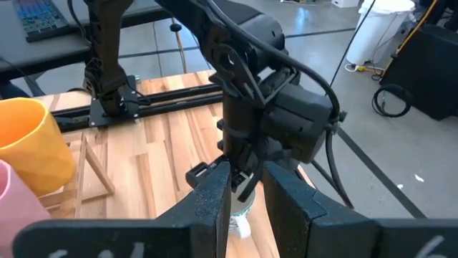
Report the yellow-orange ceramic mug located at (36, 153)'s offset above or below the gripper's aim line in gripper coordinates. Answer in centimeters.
down 5.4
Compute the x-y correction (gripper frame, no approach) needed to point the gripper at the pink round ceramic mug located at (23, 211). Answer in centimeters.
left 19.6 and down 8.6
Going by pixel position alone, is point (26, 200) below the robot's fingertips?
yes
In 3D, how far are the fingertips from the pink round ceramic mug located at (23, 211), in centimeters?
22.6
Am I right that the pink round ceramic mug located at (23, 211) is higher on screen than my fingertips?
no
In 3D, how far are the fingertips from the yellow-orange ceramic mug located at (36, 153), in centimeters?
25.8
